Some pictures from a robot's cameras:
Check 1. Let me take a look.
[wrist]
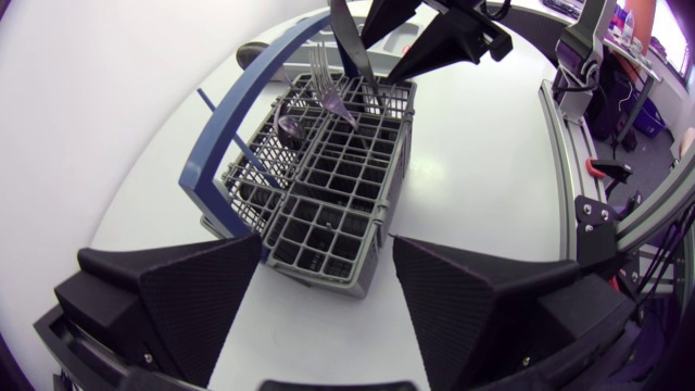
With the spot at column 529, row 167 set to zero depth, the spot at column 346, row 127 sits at -5 centimetres.
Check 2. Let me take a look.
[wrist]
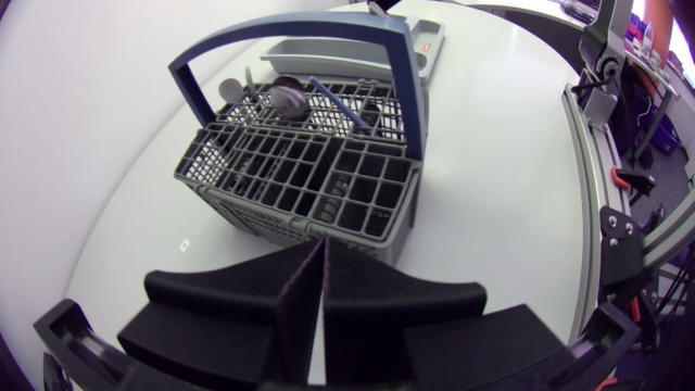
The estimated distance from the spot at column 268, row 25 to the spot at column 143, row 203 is 46 centimetres.
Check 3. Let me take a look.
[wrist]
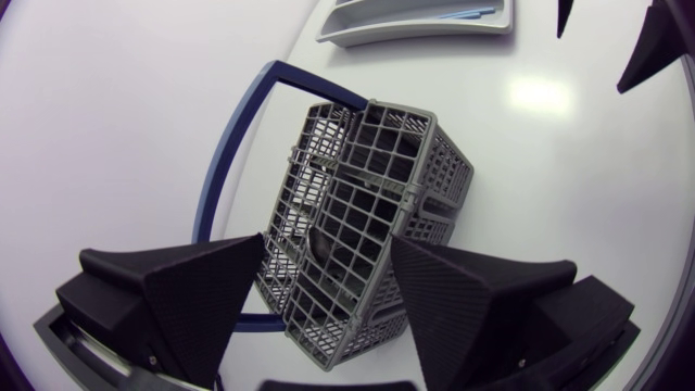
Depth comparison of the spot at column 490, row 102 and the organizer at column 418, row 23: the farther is the organizer at column 418, row 23.
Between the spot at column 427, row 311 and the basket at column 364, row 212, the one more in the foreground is the spot at column 427, row 311.
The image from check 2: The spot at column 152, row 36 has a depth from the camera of 42 centimetres.
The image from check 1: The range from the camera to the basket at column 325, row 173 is 20 centimetres.
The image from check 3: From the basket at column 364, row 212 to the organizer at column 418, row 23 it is 26 centimetres.
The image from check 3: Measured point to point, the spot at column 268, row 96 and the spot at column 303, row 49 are 17 centimetres apart.
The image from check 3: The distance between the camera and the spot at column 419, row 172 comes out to 15 centimetres.
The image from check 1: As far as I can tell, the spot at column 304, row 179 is 20 centimetres from the camera.
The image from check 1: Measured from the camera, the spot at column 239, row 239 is 9 centimetres away.
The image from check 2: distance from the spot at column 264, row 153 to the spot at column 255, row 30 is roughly 11 centimetres
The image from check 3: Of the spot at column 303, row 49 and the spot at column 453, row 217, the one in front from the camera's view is the spot at column 453, row 217.
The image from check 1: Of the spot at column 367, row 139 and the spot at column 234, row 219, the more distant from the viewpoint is the spot at column 367, row 139.
